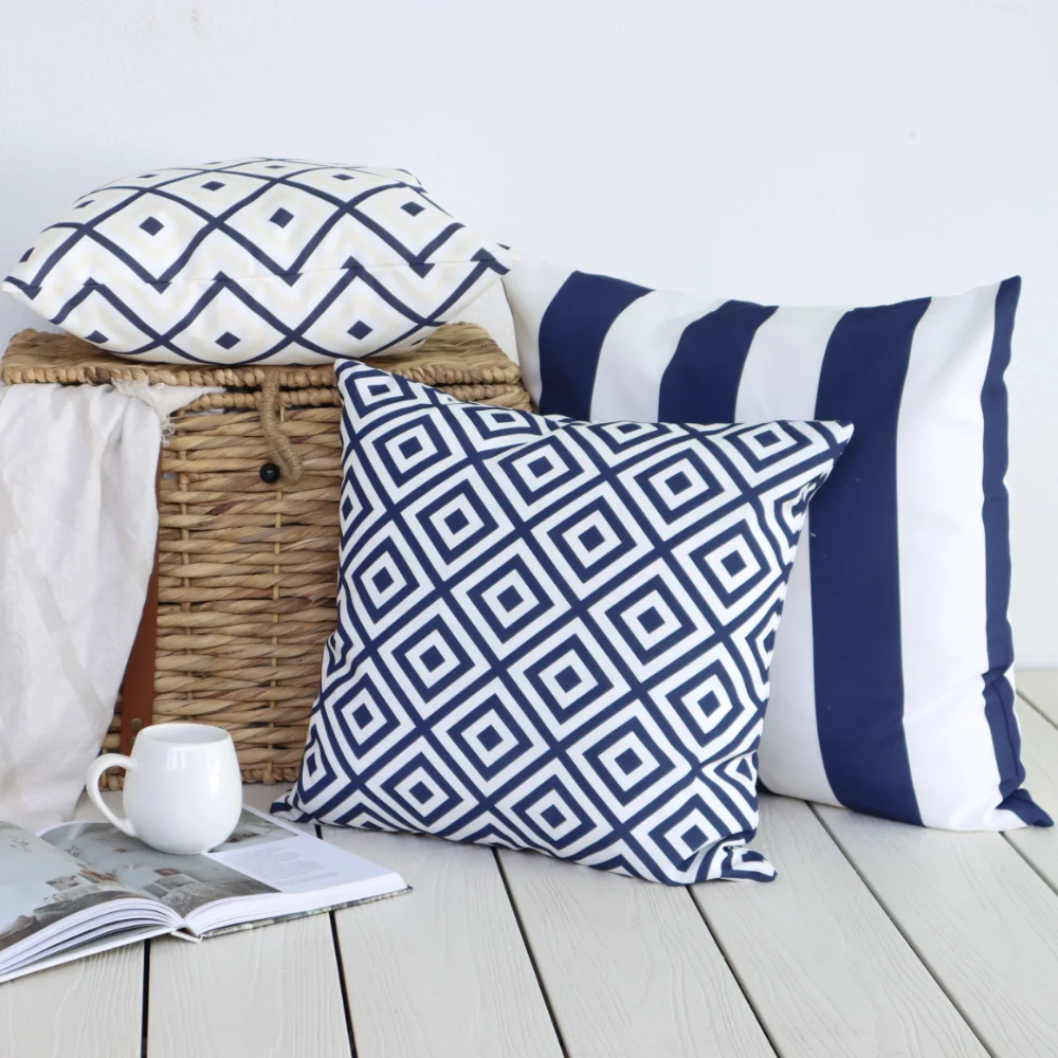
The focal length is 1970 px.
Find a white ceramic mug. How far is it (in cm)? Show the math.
Location: (176, 787)
Edges: (86, 784), (241, 789)
Apparent size = √((241 - 86)² + (789 - 784)²) = 155 px
Physical size ≈ 13.1 cm
Distance = focal length · physical size / apparent size = 1970 · 13.1 / 155 = 166.5 cm
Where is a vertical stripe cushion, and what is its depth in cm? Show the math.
Location: (868, 532)
Edges: (707, 299), (1037, 824)
Apparent size = √((1037 - 707)² + (824 - 299)²) = 620 px
Physical size ≈ 55.9 cm
Distance = focal length · physical size / apparent size = 1970 · 55.9 / 620 = 177.6 cm
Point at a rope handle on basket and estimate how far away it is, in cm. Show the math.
Location: (277, 434)
Edges: (265, 376), (292, 484)
Apparent size = √((292 - 265)² + (484 - 376)²) = 111 px
Physical size ≈ 10.3 cm
Distance = focal length · physical size / apparent size = 1970 · 10.3 / 111 = 182.8 cm
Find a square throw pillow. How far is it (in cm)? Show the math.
Location: (555, 628)
Edges: (323, 688), (788, 569)
Apparent size = √((788 - 323)² + (688 - 569)²) = 480 px
Physical size ≈ 41.2 cm
Distance = focal length · physical size / apparent size = 1970 · 41.2 / 480 = 169.1 cm
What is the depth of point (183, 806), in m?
1.65
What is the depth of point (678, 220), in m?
2.21
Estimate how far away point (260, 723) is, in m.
1.92
